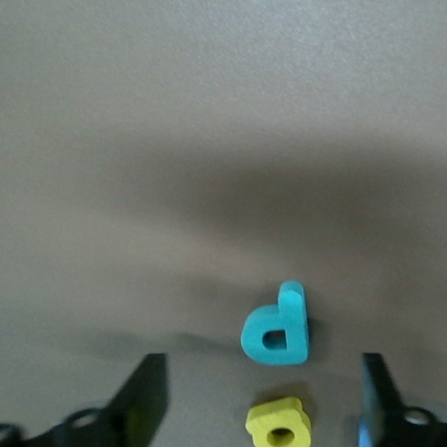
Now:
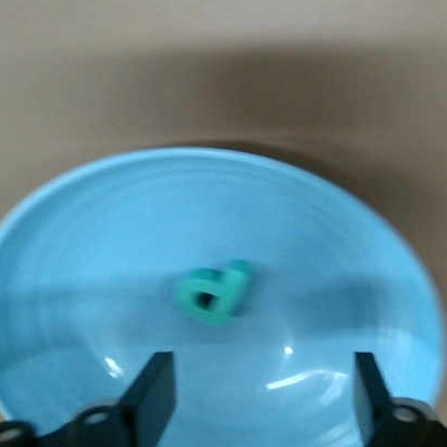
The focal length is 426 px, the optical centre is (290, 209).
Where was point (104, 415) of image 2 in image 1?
on the gripper
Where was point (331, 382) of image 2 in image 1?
out of view
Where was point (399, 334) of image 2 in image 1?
out of view
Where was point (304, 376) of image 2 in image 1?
out of view
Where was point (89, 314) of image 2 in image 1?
out of view
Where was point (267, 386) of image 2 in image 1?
out of view
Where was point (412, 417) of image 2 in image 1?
on the gripper
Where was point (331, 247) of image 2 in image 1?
out of view
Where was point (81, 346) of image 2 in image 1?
out of view
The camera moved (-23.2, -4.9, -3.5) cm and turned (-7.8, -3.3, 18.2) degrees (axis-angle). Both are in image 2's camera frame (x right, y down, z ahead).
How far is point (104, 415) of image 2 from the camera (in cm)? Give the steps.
In image 1: it moves with the camera, so can't triangulate
Estimated depth ~ 11.1 cm
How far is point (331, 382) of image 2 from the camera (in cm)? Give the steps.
In image 1: out of view, so can't triangulate
Estimated depth ~ 20.4 cm
